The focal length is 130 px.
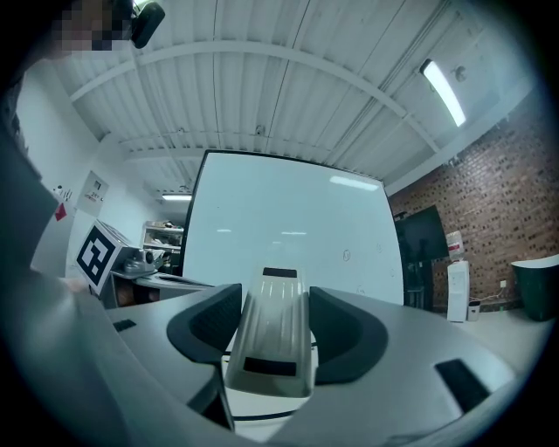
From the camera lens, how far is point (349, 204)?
2.043ft

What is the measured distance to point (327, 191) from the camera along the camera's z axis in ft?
2.013

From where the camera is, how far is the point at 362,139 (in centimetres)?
140.9

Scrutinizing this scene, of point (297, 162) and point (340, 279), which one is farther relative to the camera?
point (297, 162)

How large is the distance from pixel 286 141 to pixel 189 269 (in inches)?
69.25

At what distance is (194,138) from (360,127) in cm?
214.2

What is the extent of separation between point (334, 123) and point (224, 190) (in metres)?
1.546

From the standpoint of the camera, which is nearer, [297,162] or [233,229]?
[233,229]

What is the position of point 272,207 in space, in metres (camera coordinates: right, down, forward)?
(-0.026, -0.061, 0.527)

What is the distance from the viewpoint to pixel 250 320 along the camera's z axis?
0.081m

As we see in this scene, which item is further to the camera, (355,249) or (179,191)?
(179,191)

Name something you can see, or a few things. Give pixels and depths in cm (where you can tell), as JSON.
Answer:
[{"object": "whiteboard", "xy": [287, 231], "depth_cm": 50.9}, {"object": "pale grey eraser", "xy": [274, 336]}]

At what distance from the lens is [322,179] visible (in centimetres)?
63.1

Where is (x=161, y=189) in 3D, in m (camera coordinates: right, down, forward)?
(-2.889, -0.820, 2.545)

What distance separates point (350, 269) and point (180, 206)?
420.4 cm

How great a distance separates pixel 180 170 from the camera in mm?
1979

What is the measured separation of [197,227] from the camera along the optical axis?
0.438 metres

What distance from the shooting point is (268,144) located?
162.9cm
